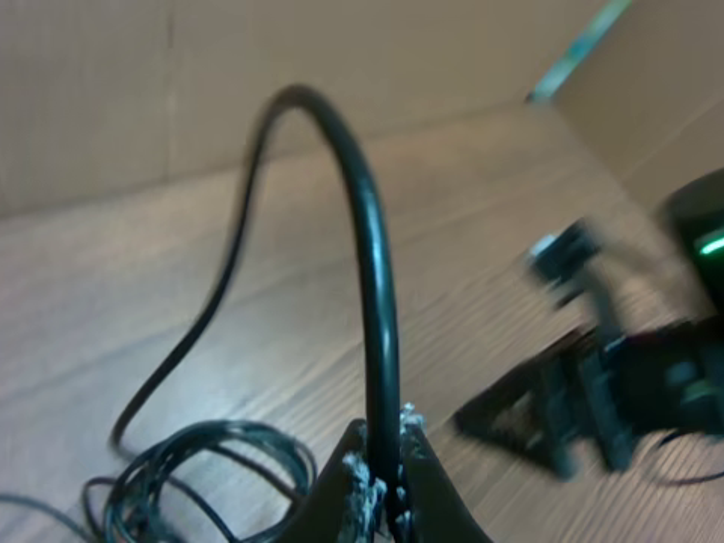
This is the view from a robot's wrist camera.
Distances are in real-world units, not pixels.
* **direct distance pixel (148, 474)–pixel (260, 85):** 38 cm
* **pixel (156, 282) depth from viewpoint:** 50 cm
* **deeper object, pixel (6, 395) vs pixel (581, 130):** pixel (581, 130)
